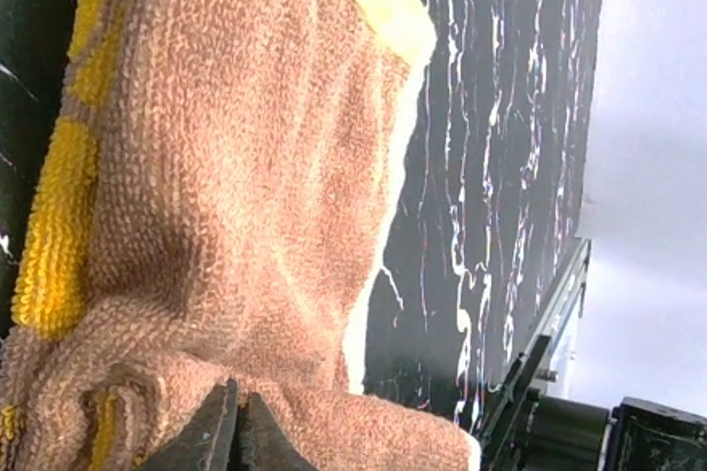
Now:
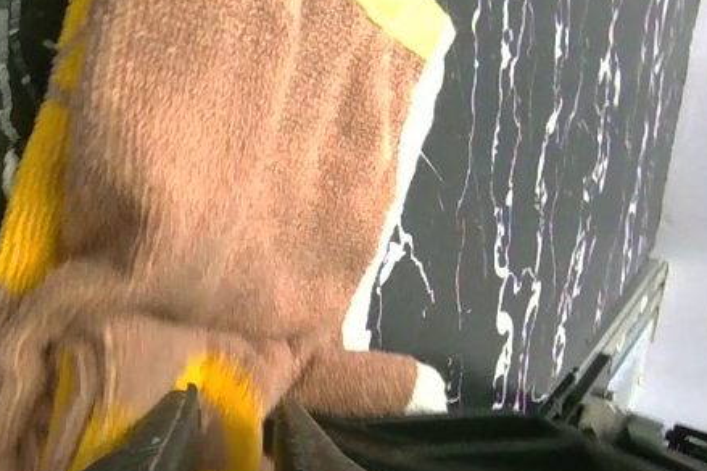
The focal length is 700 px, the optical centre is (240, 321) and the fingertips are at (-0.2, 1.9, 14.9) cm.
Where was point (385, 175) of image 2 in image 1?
[380, 185]
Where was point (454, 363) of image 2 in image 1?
[423, 368]
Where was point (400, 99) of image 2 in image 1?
[389, 106]
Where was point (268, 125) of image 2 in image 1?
[291, 138]
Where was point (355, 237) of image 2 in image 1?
[356, 251]
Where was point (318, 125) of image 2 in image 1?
[320, 136]
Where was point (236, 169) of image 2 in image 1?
[265, 188]
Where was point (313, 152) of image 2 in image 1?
[315, 165]
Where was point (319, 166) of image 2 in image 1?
[321, 180]
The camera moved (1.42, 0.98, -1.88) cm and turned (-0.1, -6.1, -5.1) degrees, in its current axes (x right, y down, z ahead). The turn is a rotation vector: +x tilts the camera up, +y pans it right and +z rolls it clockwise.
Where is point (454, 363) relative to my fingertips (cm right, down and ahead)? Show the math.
In image 1: (423, 368)
Lens distortion: small
With the camera's turn undone = (423, 368) rotated by (0.1, 6.1, 5.1) degrees = (500, 388)
Shift in x = 500 - 454 = 46 px
Pixels from centre = 500 - 240 = 260 px
Depth = (focal length · move right - pixels from centre · move ahead) / shift = (700 · 1.42 - 260 · (-1.88)) / 46 = (994 - (-488.8)) / 46 = 1482.8 / 46 = 32.2 cm
Right of the camera = (x - centre x) · depth / focal length = (454 - 240) · 32.2 / 700 = 9.8 cm
Down from the camera = (y - centre y) · depth / focal length = (363 - 321) · 32.2 / 700 = 1.9 cm
From the fingertips = (right, down, depth) - fingertips = (9.8, 1.9, 32.2) - (-0.2, 1.9, 14.9) = (10.0, 0.0, 17.3) cm
Between the fingers? no
